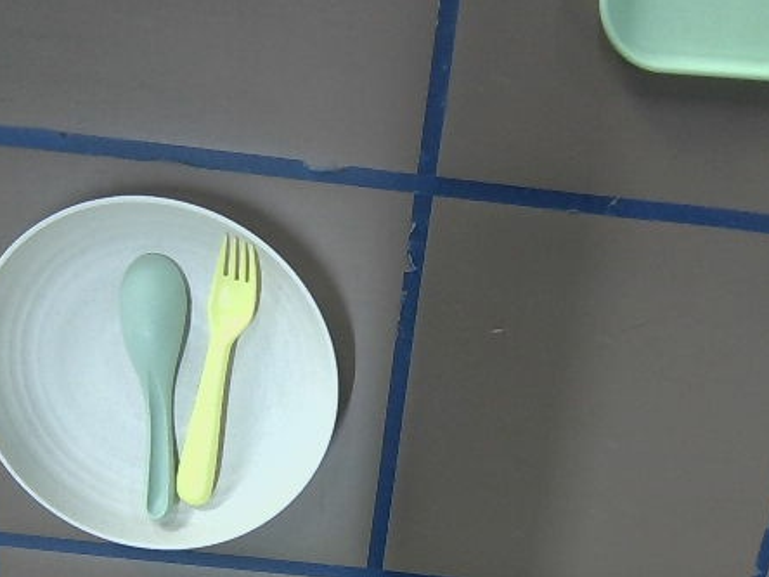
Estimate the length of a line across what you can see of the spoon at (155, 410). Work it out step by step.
Actual size ≈ 15.0 cm
Edges: (155, 253), (155, 518)
Size in the image = 518 - 253 = 265 px
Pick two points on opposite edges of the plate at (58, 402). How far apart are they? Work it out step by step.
Actual size ≈ 20.0 cm
Edges: (152, 198), (152, 548)
Size in the image = 548 - 198 = 350 px
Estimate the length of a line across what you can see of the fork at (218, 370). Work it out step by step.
Actual size ≈ 15.4 cm
Edges: (192, 504), (245, 241)
Size in the image = sqrt((245 - 192)^2 + (504 - 241)^2) = 268 px
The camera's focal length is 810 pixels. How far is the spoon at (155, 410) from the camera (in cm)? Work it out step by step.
Distance from the camera = focal length * actual size / size in the image = 810 * 15.0 / 265 = 45.8 cm
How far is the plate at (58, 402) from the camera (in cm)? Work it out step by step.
Distance from the camera = focal length * actual size / size in the image = 810 * 20.0 / 350 = 46.3 cm
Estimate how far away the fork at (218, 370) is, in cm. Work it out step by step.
Distance from the camera = focal length * actual size / size in the image = 810 * 15.4 / 268 = 46.5 cm
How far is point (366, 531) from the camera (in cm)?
49.4
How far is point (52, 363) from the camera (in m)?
0.45
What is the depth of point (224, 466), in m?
0.47
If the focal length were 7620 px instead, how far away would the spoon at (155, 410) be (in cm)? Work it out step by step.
Distance from the camera = focal length * actual size / size in the image = 7620 * 15.0 / 265 = 431.3 cm
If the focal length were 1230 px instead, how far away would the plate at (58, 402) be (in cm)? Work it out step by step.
Distance from the camera = focal length * actual size / size in the image = 1230 * 20.0 / 350 = 70.3 cm
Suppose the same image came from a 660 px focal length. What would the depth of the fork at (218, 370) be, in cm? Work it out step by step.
Distance from the camera = focal length * actual size / size in the image = 660 * 15.4 / 268 = 37.9 cm
